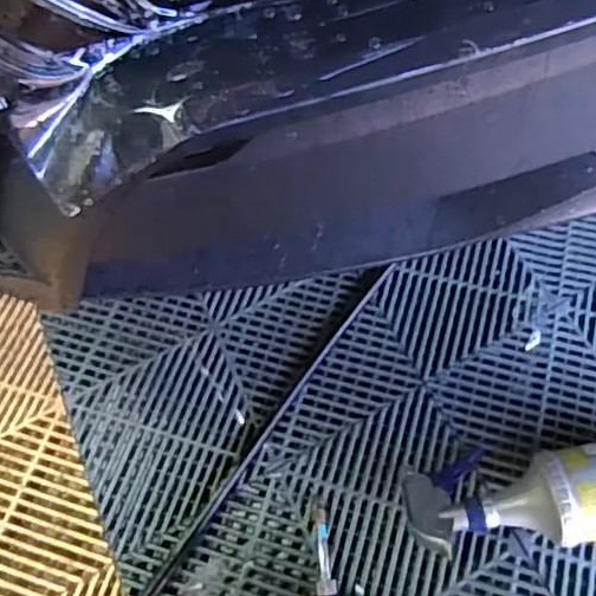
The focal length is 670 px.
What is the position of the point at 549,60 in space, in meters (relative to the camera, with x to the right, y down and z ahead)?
(0.135, -0.128, 0.333)

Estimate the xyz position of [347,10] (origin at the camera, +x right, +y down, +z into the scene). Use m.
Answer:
(0.022, -0.131, 0.285)

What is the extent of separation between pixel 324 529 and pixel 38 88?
1.941 feet

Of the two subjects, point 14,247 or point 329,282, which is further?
point 329,282

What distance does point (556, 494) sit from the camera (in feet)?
2.184

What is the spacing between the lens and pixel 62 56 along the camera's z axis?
0.292 m

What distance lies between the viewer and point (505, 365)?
0.808m

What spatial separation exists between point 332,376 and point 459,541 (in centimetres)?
22.9

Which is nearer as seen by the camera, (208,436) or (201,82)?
(201,82)

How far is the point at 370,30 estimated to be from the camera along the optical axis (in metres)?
0.282

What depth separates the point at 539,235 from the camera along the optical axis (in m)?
0.862

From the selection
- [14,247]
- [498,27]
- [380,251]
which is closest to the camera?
[498,27]

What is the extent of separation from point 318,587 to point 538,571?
0.753 ft

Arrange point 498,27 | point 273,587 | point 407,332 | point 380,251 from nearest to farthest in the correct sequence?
point 498,27
point 380,251
point 273,587
point 407,332

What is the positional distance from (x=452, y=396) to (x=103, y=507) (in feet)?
1.369

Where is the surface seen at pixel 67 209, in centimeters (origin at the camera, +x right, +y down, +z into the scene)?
(-10.4, -4.3, 31.5)

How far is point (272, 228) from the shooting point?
22.16 inches

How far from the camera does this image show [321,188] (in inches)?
21.72

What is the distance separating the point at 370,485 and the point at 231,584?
17.7cm

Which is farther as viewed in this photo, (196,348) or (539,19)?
(196,348)

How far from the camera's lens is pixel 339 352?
0.850 meters

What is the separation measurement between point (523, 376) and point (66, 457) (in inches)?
21.69

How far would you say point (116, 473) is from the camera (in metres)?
0.836
